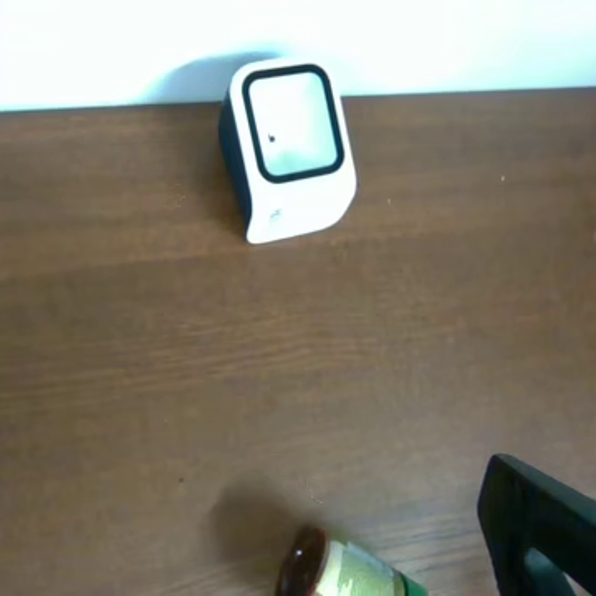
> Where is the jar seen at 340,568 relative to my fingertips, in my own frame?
The fingertips need to go 7.8 cm to the right, 23.3 cm down and 16.1 cm forward.
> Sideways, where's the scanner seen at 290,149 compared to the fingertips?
My estimate is 5.5 cm to the right.
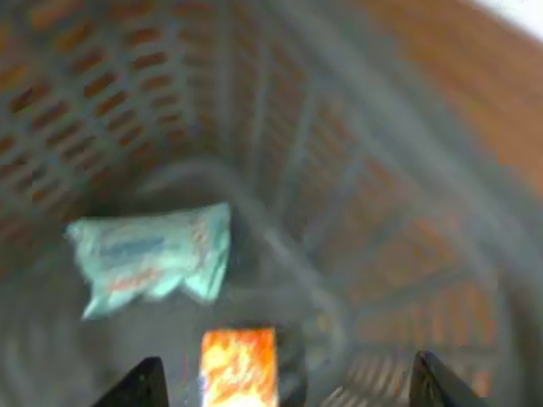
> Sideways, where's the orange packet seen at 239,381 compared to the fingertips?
My estimate is 3.8 cm to the left.
